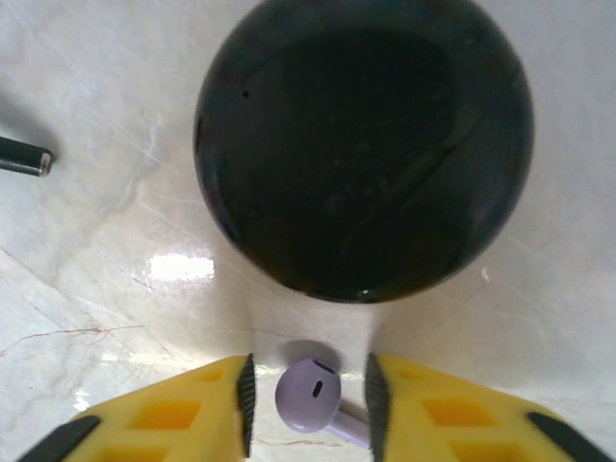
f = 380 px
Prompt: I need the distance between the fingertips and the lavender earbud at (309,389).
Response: around 0.5 centimetres

